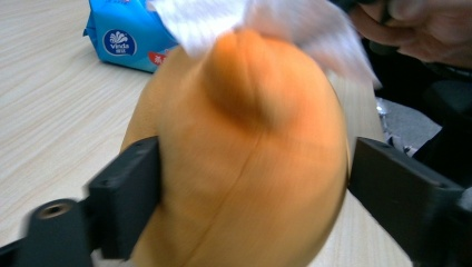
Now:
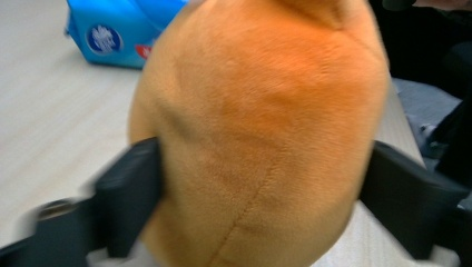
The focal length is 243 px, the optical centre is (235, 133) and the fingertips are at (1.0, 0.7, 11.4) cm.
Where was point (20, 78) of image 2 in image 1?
[38, 71]
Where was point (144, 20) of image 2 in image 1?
[160, 31]
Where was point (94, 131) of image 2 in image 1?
[104, 128]
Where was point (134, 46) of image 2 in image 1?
[147, 52]
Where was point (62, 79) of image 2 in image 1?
[77, 75]
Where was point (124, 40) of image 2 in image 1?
[138, 46]
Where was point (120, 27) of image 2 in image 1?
[137, 34]
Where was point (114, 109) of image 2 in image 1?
[123, 110]
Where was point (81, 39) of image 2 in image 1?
[98, 41]
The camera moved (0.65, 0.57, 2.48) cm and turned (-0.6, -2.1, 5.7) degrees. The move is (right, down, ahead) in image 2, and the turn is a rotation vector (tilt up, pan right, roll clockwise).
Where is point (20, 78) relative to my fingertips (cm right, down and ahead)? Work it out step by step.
In image 1: (38, 71)
Lens distortion: small
Without the rotation = (38, 71) rotated by (0.6, 2.1, -5.7) degrees = (47, 89)
Parallax in x = 47 - 20 = 27 px
Pixels from centre = 47 - 235 = -188 px
Depth = (focal length * move right - pixels from centre * move ahead) / parallax = (243 * 0.65 - (-188) * 2.48) / 27 = (157.95 - (-466.24)) / 27 = 624.19 / 27 = 23.1 cm
Right of the camera: about -20.7 cm
Down from the camera: about -5.3 cm
From the fingertips = (right, down, depth) - fingertips = (-20.7, -5.3, 23.1) - (1.0, 0.7, 11.4) = (-21.7, -6.0, 11.7) cm
If I closed now, would that point be between the fingertips? no
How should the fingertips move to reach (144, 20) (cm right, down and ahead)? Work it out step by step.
In image 1: (160, 31)
Lens distortion: small
Without the rotation = (160, 31) rotated by (0.6, 2.1, -5.7) degrees = (160, 37)
Parallax in y = 37 - 20 = 17 px
Pixels from centre = 37 - 133 = -96 px
Depth = (focal length * move down - pixels from centre * move ahead) / parallax = (243 * 0.57 - (-96) * 2.48) / 17 = (138.51 - (-238.08)) / 17 = 376.59 / 17 = 22.2 cm
Right of the camera: about -8.5 cm
Down from the camera: about -10.5 cm
From the fingertips = (right, down, depth) - fingertips = (-8.5, -10.5, 22.2) - (1.0, 0.7, 11.4) = (-9.5, -11.2, 10.8) cm
If I closed now, would that point be between the fingertips? no
